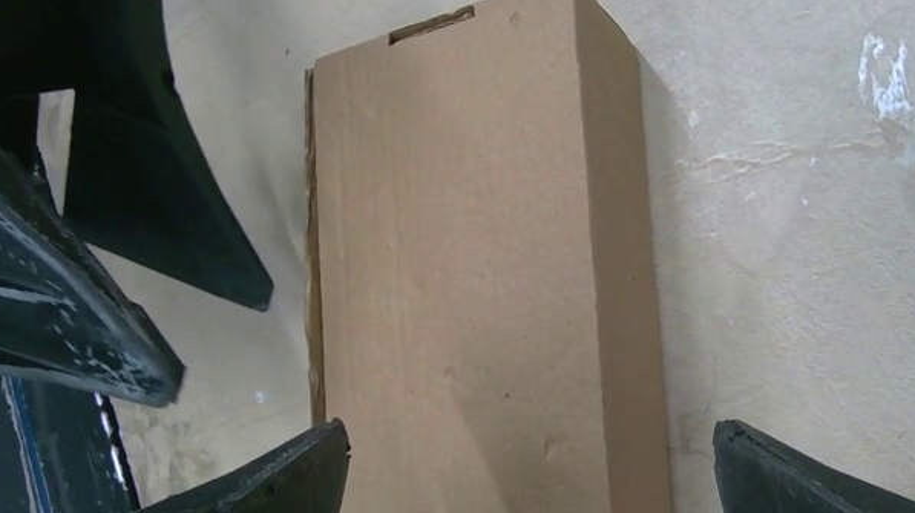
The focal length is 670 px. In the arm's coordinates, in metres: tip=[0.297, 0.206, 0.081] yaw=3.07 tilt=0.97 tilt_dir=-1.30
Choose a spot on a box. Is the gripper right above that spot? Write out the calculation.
Box: at (488, 360)
Where the gripper would land: (565, 412)
Offset right in the picture ≈ -0.023 m
Offset up in the picture ≈ 0.012 m
Picture right, in the arm's axes = (cos(yaw), sin(yaw)) = (cos(3.07), sin(3.07)) = (-0.997, 0.072)
Picture up, in the arm's axes = (-sin(yaw), cos(yaw)) = (-0.072, -0.997)
Move = offset right · picture right + offset up · picture up = -0.023 · (-0.997, 0.072) + 0.012 · (-0.072, -0.997) = (0.022, -0.014) m
Target = tip + move = (0.297, 0.206) + (0.022, -0.014) = (0.319, 0.192) m
Distance to move = √(0.022² + (-0.014)²) = 0.026 m
Lined up (within 0.02 m)? 0.026 ≥ 0.02, so no
